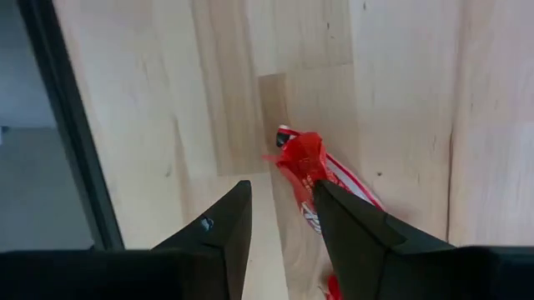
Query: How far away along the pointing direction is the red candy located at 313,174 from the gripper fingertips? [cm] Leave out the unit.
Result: 1.5
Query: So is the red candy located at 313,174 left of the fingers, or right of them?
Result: right
